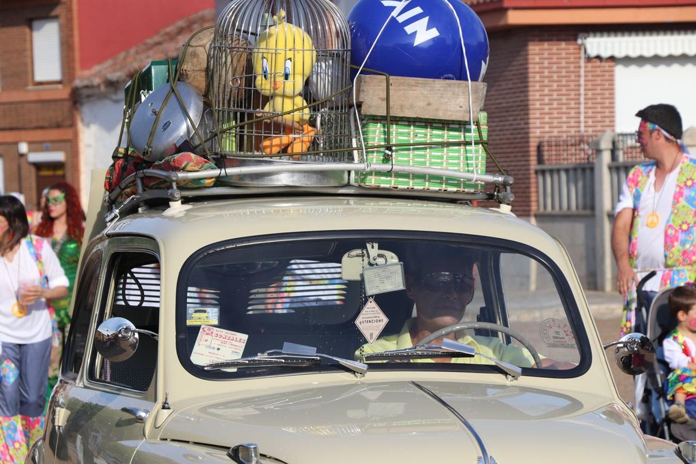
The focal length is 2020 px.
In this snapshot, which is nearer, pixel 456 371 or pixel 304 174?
pixel 456 371

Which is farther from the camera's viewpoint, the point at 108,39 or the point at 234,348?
the point at 108,39

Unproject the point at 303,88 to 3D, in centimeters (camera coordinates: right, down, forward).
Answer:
(-20, -65, 912)

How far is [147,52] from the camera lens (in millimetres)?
47917

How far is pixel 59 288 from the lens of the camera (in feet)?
47.2

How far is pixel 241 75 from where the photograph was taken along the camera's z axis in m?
9.05

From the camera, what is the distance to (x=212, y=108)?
28.7 ft

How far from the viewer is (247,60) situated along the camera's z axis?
9225mm

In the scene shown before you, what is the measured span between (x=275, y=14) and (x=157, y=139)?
136 cm

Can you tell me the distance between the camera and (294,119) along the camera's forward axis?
8843 mm

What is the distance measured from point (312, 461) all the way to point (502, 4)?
1325 inches

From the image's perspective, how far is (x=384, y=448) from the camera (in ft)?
18.1

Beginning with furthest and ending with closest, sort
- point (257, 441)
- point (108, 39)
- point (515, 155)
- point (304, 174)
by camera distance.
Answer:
point (108, 39) → point (515, 155) → point (304, 174) → point (257, 441)

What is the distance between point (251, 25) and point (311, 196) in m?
1.46

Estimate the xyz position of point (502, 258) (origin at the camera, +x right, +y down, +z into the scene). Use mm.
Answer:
(620, 107, 8100)

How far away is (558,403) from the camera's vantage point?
6577 millimetres

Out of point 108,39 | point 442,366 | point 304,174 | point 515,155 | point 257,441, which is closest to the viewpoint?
point 257,441

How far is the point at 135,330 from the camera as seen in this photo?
6.70m

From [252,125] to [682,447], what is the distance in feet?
10.4

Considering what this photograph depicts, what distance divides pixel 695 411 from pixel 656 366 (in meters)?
0.43

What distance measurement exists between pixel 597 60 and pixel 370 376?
3430cm

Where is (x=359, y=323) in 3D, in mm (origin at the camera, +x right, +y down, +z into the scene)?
(40, 331, 7285)
